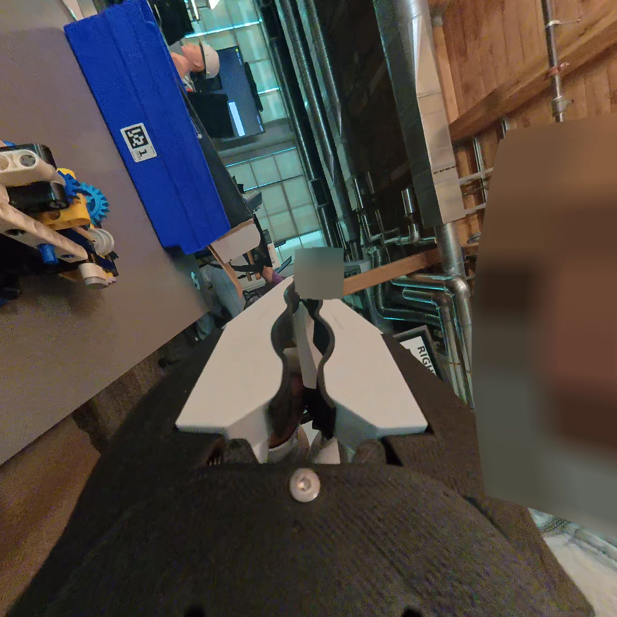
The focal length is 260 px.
Q: For this photo, is the spot at pixel column 458, row 113 or the spot at pixel column 47, row 249 closer to the camera?
A: The spot at pixel column 47, row 249
Q: For this photo, is the spot at pixel column 429, row 284 or the spot at pixel column 338, row 68 closer to the camera?
A: The spot at pixel column 429, row 284
Q: For this photo, is the spot at pixel column 437, row 100 or the spot at pixel column 415, row 457 closer to the camera?
A: The spot at pixel column 415, row 457
Q: Estimate how far the spot at pixel column 437, row 100 lies from the spot at pixel column 458, row 113 in the physical scene. Answer in centimetres.
A: 84 centimeters
Q: Report the depth value at the spot at pixel column 0, row 327. Answer in centimetres.
A: 12 centimeters
